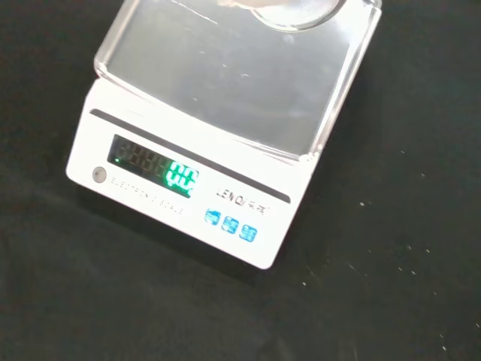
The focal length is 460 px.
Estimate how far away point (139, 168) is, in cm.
37.9
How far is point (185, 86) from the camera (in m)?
0.360
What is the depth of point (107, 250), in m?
0.402
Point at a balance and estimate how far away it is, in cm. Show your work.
Position in the image: (218, 136)
Edges: (103, 41), (328, 137)
Size in pixels = √((328 − 103)² + (137 − 41)²) = 245 px
True size ≈ 18.9 cm
Distance from the camera = focal length × true size / size in pixels = 460 × 18.9 / 245 = 35.5 cm
